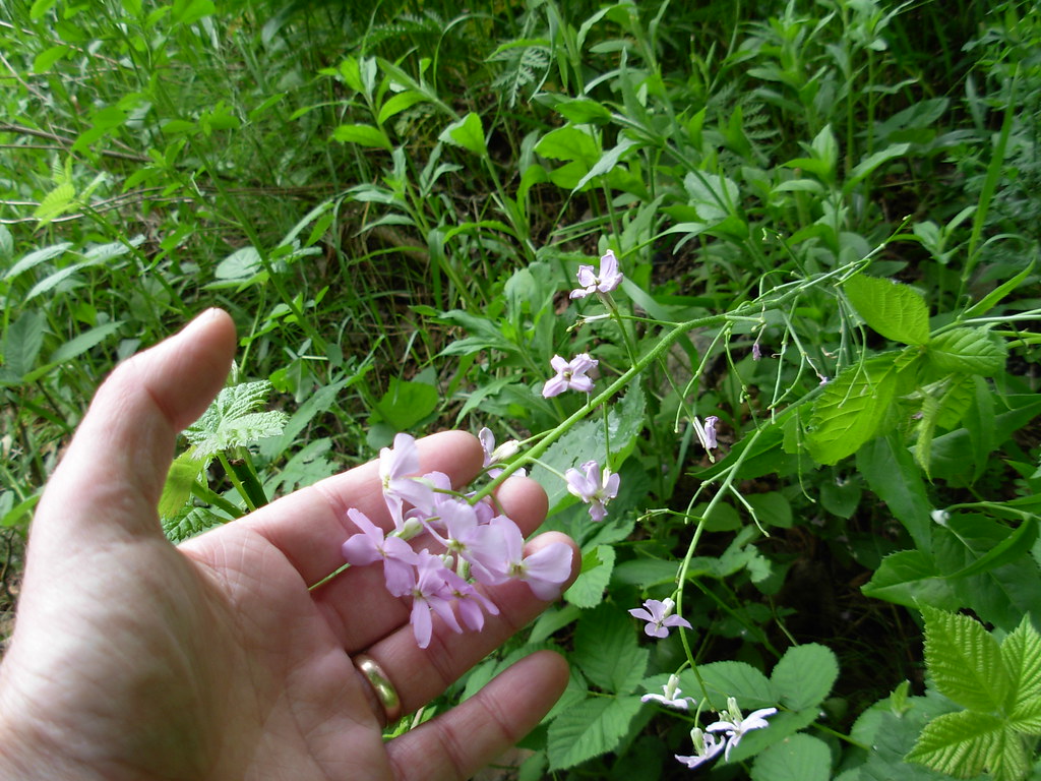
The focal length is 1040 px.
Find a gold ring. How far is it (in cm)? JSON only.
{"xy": [380, 686], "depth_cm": 31.7}
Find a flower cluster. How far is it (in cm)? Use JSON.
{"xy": [455, 540], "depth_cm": 26.2}
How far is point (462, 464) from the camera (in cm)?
32.6
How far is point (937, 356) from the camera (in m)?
0.252
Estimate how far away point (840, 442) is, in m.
0.262
